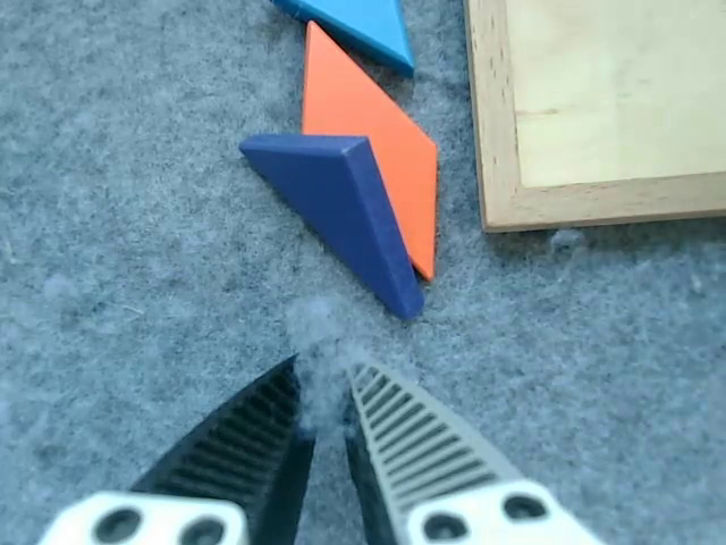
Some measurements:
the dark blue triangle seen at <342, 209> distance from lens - 0.12 m
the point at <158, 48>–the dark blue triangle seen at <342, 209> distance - 0.08 m
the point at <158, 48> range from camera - 0.15 m
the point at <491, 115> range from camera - 0.13 m
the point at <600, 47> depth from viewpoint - 0.14 m
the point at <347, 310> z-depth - 0.14 m
